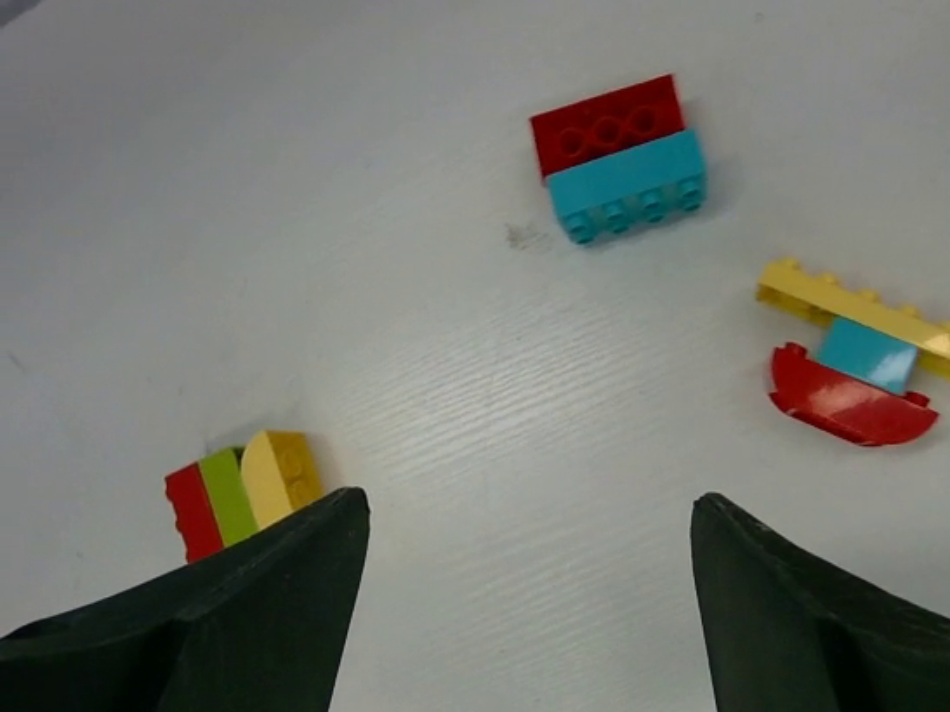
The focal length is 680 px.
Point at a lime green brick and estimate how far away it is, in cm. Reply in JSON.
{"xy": [221, 478], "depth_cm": 30.7}
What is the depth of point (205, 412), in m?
0.346
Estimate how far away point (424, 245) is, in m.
0.325
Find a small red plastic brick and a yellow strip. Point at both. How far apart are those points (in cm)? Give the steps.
Small red plastic brick: at (619, 120), depth ≈ 28.5 cm
Yellow strip: at (817, 299), depth ≈ 25.5 cm
Gap across the image ≈ 10.8 cm
Depth gap = 28.5 − 25.5 = 3.0 cm
Straight-line distance = √(gap across the image² + depth gap²) = √(10.8² + 3.0²) = 11.2 cm
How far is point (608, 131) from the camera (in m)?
0.289
